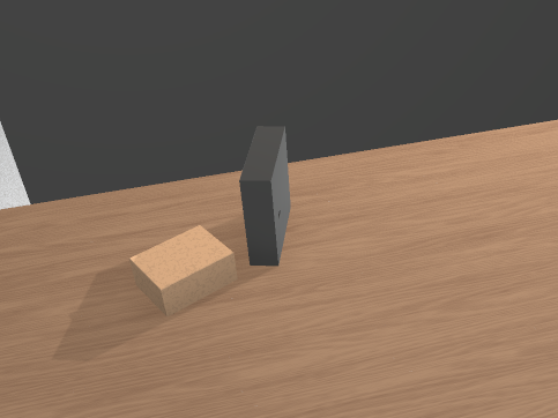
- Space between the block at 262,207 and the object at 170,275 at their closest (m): 0.025
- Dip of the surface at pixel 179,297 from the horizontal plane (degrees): 90
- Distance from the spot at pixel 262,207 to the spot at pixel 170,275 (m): 0.122
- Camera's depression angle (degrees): 35
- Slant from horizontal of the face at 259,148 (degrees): 0
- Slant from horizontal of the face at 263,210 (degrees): 90
